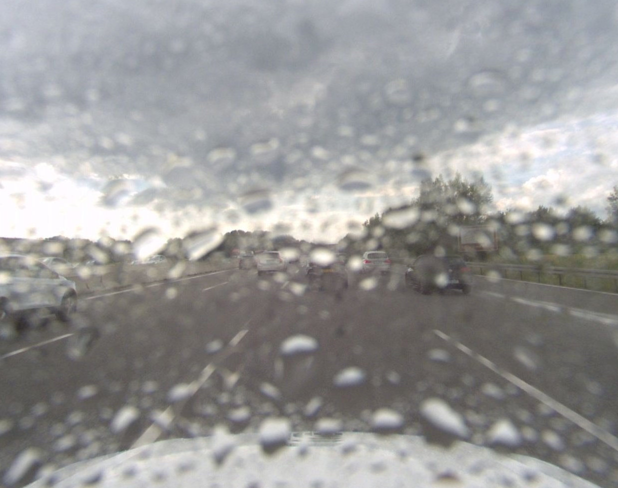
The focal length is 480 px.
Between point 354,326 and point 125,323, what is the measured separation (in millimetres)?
5003

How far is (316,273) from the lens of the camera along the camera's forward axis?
18902 mm

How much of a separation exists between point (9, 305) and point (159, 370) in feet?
16.4

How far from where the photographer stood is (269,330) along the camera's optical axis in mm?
9350

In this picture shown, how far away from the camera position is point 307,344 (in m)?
7.97

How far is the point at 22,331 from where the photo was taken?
976 centimetres

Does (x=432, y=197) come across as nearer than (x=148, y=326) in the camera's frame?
No

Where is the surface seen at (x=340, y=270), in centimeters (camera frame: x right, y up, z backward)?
(120, -101, -1889)

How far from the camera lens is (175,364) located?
677 centimetres

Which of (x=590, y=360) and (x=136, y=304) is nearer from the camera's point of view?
(x=590, y=360)

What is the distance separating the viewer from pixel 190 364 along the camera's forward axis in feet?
21.6

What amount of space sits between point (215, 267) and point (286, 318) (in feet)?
123

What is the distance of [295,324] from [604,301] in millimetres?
8823

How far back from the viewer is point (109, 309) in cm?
1350

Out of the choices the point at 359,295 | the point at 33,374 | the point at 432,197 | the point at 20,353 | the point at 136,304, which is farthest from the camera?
the point at 432,197

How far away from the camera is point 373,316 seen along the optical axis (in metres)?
11.2

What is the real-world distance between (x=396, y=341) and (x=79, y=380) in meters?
4.79

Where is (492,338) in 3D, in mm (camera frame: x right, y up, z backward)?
(3036, -1560, -8124)

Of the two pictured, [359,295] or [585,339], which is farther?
[359,295]

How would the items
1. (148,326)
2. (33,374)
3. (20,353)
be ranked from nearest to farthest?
1. (33,374)
2. (20,353)
3. (148,326)

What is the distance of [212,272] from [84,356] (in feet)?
111

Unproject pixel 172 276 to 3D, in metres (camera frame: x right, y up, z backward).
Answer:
(-9.33, -2.17, -32.75)

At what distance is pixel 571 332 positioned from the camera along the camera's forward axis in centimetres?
866
